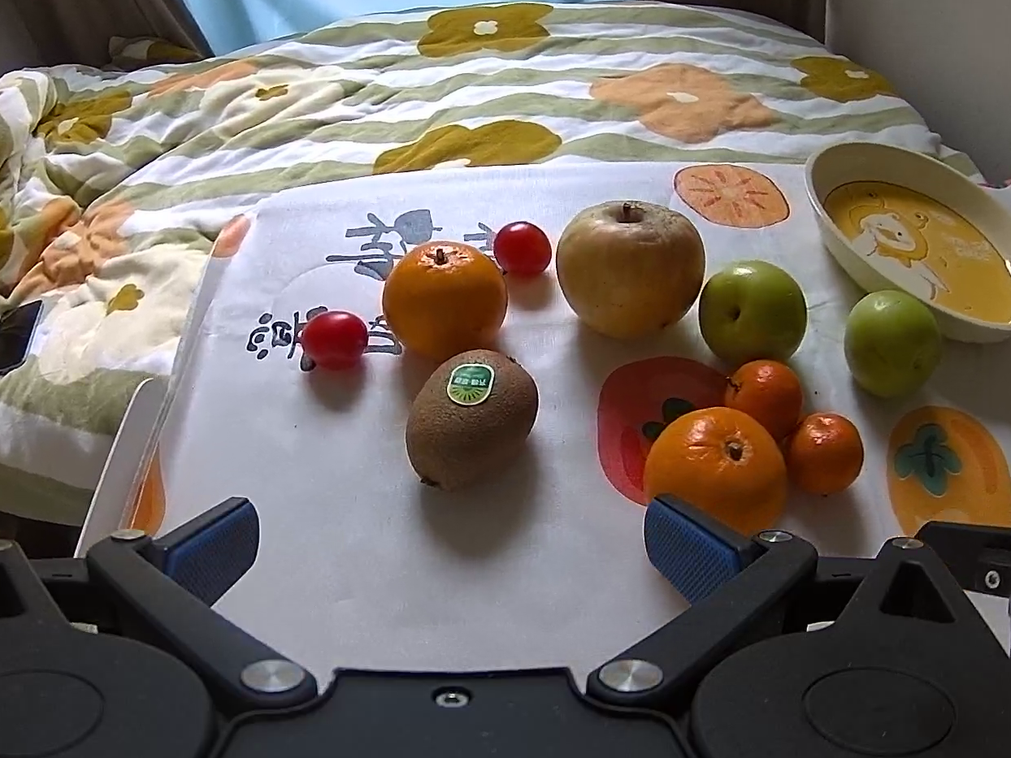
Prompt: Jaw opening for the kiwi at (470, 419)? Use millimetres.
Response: Around 47mm across.

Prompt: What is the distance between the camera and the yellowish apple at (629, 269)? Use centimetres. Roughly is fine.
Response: Its depth is about 26cm.

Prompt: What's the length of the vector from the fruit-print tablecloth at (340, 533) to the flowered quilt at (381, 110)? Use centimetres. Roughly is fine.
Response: Just about 84cm.

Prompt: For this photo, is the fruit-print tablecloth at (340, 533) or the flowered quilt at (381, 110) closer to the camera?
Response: That's the fruit-print tablecloth.

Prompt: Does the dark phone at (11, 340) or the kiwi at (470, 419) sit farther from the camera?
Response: The dark phone is more distant.

